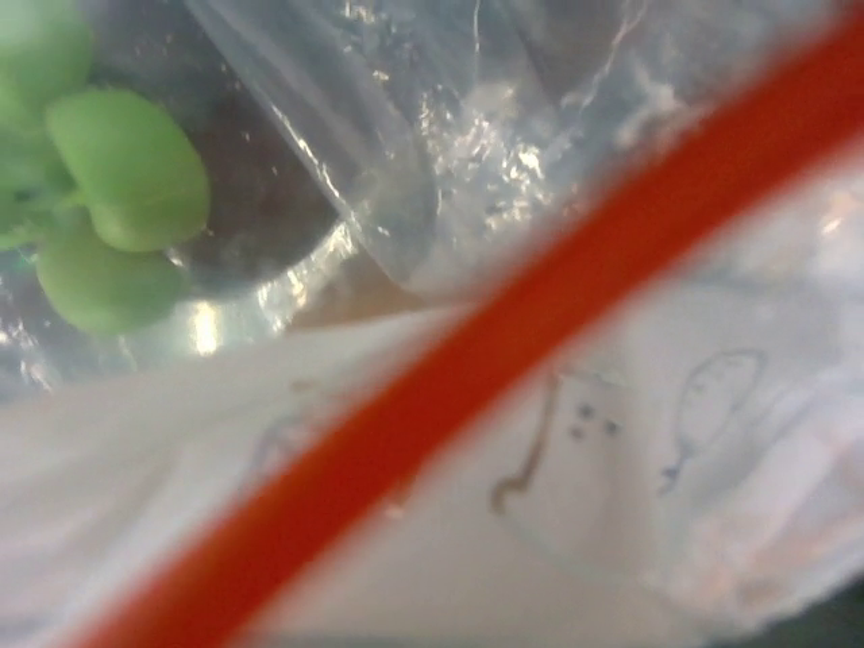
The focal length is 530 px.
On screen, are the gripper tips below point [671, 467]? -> No.
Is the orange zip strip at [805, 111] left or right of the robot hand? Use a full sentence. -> Horizontally, the orange zip strip at [805, 111] is offset from the gripper to the right.
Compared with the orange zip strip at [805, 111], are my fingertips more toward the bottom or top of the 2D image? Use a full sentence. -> The fingertips are closer to the bottom edge than the orange zip strip at [805, 111].
